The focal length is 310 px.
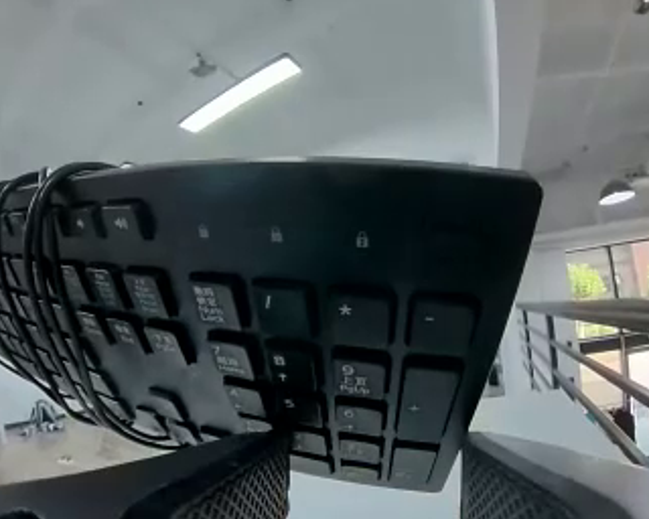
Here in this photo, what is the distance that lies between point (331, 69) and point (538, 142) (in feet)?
10.111

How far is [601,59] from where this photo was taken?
2101 millimetres

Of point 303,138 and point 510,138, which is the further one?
point 303,138

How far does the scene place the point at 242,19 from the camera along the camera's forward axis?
2.380m

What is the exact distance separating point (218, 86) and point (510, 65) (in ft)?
9.580

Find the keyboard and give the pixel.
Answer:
[311,290]

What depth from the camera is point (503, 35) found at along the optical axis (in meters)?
1.056

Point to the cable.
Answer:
[39, 272]

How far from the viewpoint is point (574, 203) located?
4.327m

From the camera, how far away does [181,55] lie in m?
2.680

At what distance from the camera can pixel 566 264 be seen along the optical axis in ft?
14.471

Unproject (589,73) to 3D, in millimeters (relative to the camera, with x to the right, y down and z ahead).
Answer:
(2734, -2105, 2321)

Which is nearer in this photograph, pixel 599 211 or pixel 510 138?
pixel 510 138

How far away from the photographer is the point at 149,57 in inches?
103.64

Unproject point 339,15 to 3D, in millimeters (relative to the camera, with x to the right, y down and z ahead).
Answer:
(65, -2152, 2349)

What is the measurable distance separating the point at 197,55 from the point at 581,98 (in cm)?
422.8

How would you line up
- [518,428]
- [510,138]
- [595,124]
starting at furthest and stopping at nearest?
[595,124] → [510,138] → [518,428]

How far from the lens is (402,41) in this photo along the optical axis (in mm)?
2543

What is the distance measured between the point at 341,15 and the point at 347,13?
0.057 meters
